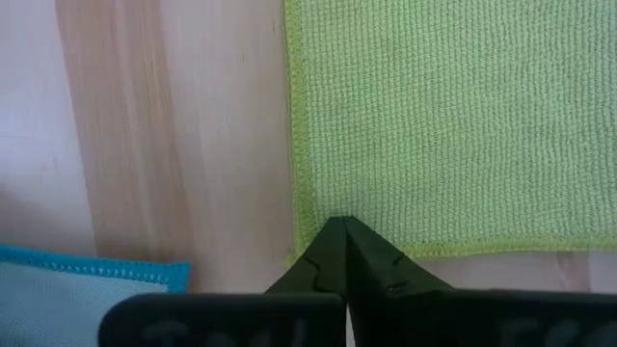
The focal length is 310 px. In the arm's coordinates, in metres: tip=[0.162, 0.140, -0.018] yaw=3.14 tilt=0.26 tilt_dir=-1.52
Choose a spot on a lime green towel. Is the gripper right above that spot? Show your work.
Lime green towel: at (455, 91)
Spot straight below the gripper: (339, 226)
Error right in the picture ≈ 0.039 m
Error up in the picture ≈ 0.048 m
Picture right, in the arm's axes = (cos(yaw), sin(yaw)) = (cos(3.14), sin(3.14)) = (-1.000, 0.002)
Picture up, in the arm's axes = (-sin(yaw), cos(yaw)) = (-0.002, -1.000)
Move = error right × picture right + error up × picture up = 0.039 × (-1.000, 0.002) + 0.048 × (-0.002, -1.000) = (-0.039, -0.048) m
Goal = tip + move = (0.162, 0.140) + (-0.039, -0.048) = (0.123, 0.092) m
Length of the move = √((-0.039)² + (-0.048)²) = 0.062 m
Lined up (within 0.02 m)? 0.062 ≥ 0.02, so no
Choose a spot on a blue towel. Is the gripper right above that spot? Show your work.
Blue towel: at (61, 289)
Spot straight below the gripper: (339, 226)
Error right in the picture ≈ -0.096 m
Error up in the picture ≈ -0.020 m
Picture right, in the arm's axes = (cos(yaw), sin(yaw)) = (cos(3.14), sin(3.14)) = (-1.000, 0.002)
Picture up, in the arm's axes = (-sin(yaw), cos(yaw)) = (-0.002, -1.000)
Move = error right × picture right + error up × picture up = -0.096 × (-1.000, 0.002) + (-0.020) × (-0.002, -1.000) = (0.096, 0.020) m
Goal = tip + move = (0.162, 0.140) + (0.096, 0.020) = (0.258, 0.160) m
Length of the move = √(0.096² + 0.020²) = 0.098 m
Lined up (within 0.02 m)? 0.098 ≥ 0.02, so no
